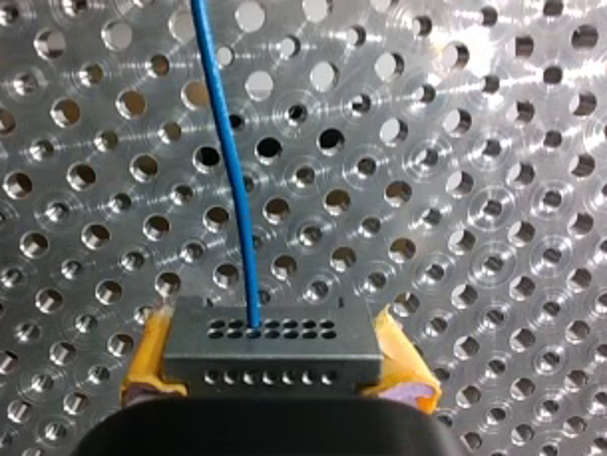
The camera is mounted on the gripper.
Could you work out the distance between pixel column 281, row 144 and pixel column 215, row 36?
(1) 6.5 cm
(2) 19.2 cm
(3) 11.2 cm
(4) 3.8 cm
4
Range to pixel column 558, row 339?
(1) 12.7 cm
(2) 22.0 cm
2
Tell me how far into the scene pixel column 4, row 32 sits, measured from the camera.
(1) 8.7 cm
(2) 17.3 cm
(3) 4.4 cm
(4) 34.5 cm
2
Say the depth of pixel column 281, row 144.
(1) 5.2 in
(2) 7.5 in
2
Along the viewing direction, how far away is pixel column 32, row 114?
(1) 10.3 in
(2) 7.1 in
2
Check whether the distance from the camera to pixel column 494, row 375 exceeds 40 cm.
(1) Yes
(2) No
2
